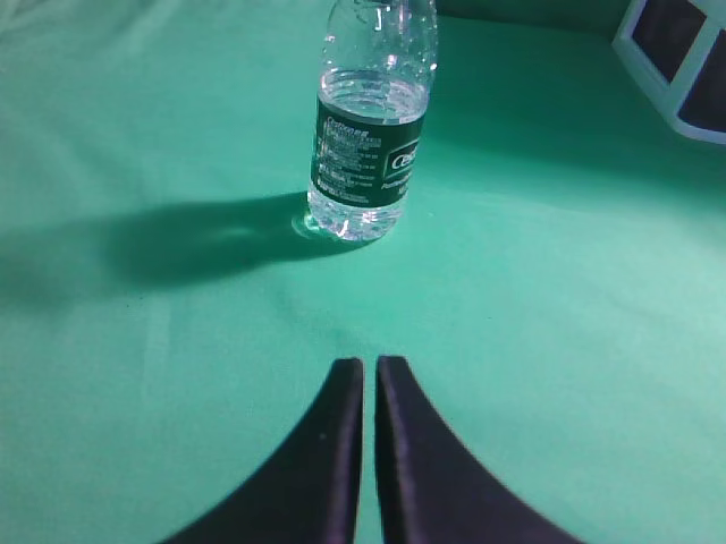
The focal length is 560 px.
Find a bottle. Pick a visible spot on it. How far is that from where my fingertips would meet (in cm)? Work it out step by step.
Where the fingertips would meet: at (373, 400), depth ≈ 12.0 cm
Bottle: at (381, 42), depth ≈ 26.6 cm
Forward = object depth − fingertip depth = 26.6 − 12.0 = 14.6 cm
Right of the fingertips ≈ 0.7 cm
Down from the fingertips ≈ -13.2 cm
Distance = √(forward² + right² + down²) = √(14.6² + 0.7² + (-13.2)²) = 19.7 cm
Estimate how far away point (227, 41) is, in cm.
52.7
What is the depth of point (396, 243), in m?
0.344
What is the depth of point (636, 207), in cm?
41.1
